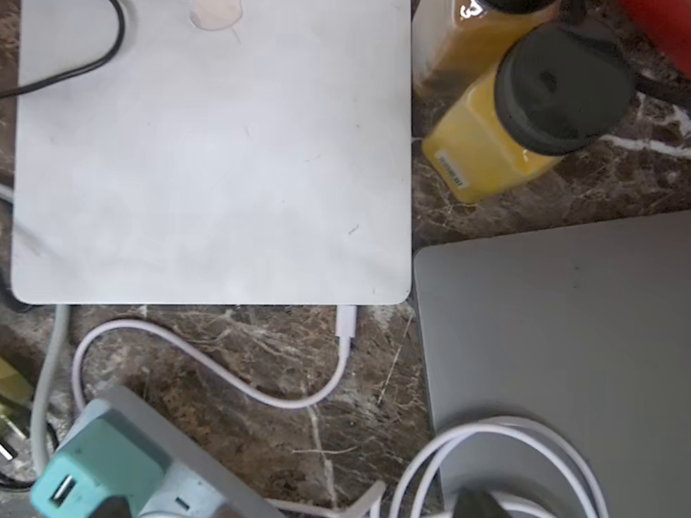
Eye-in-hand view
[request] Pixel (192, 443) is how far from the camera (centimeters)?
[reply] ~24.7 cm.
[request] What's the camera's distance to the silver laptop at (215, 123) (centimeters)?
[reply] ~24.6 cm.
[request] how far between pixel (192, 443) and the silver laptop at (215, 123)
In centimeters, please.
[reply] ~16.0 cm.
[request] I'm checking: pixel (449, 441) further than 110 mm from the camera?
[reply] Yep.
